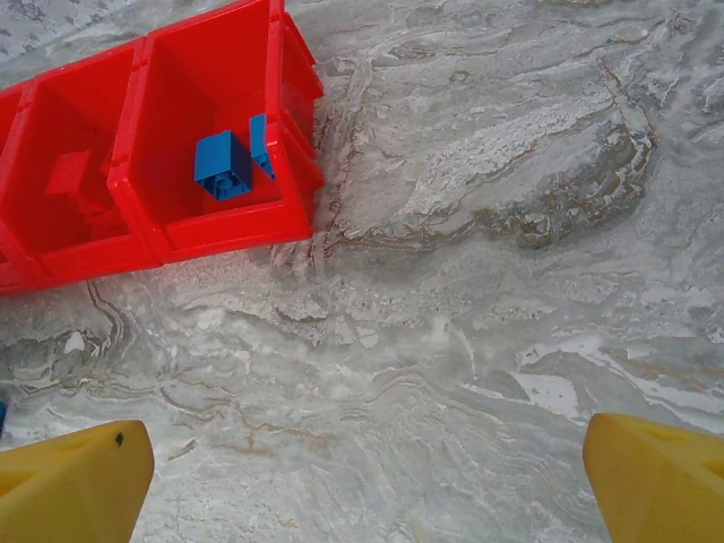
[INFO] the small blue lego at (222,170) physical width (centimeters): 4.2
[INFO] depth of the small blue lego at (222,170) (centimeters): 32.8
